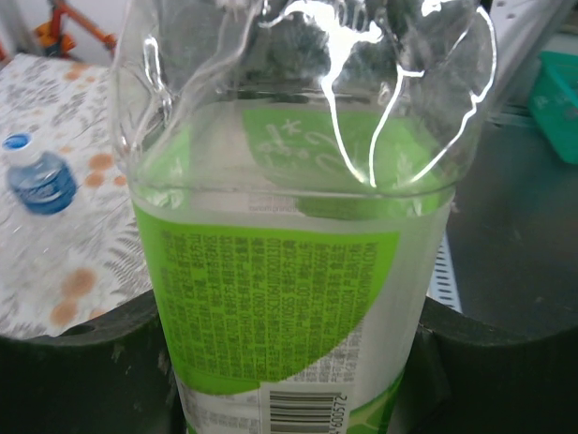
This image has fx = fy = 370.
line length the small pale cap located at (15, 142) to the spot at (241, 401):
16.7 inches
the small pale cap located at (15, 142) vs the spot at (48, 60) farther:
the spot at (48, 60)
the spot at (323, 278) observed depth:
2.6 inches
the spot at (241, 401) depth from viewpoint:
3.0 inches
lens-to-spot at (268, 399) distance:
3.0 inches
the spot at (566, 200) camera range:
25.8 inches
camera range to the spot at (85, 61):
31.9 inches
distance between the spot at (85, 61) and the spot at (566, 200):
40.1 inches
